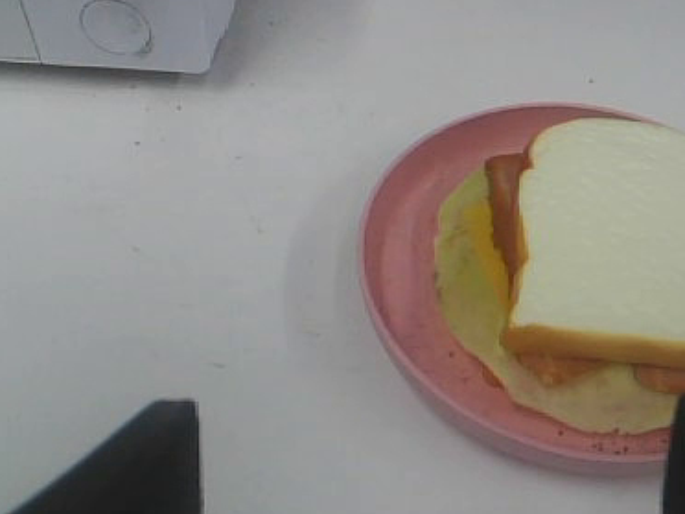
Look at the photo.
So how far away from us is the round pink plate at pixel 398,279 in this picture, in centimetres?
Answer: 43.4 cm or so.
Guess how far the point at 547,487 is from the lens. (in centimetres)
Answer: Somewhere near 37.4 cm.
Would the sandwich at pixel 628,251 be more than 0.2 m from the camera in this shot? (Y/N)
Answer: Y
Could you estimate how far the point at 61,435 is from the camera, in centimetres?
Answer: It's roughly 39.9 cm from the lens.
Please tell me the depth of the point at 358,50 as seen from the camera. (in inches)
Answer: About 22.3 in.
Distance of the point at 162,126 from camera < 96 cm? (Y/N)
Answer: Y
